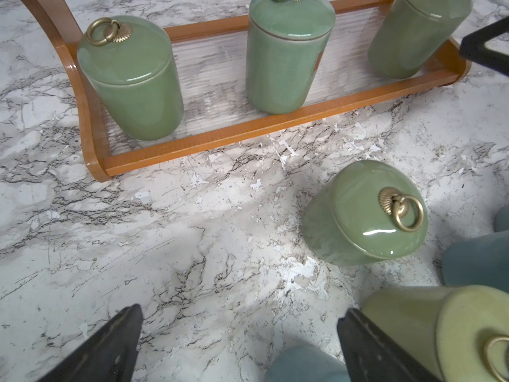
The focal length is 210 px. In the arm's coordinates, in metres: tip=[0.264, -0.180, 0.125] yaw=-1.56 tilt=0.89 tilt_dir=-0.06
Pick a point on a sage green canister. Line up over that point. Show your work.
Sage green canister: pixel (366, 220)
Going straight down, the gripper lands at: (227, 304)
Error right in the picture ≈ 0.091 m
Error up in the picture ≈ 0.052 m
Picture right, in the arm's axes = (cos(yaw), sin(yaw)) = (cos(-1.56), sin(-1.56)) = (0.011, -1.000)
Picture up, in the arm's axes = (-sin(yaw), cos(yaw)) = (1.000, 0.011)
Move = error right × picture right + error up × picture up = 0.091 × (0.011, -1.000) + 0.052 × (1.000, 0.011) = (0.053, -0.090) m
New position = tip + move = (0.264, -0.180) + (0.053, -0.090) = (0.317, -0.270) m
Length of the move = √(0.053² + (-0.090)²) = 0.104 m
Lined up before moving (within 0.02 m)? 0.104 ≥ 0.02, so no
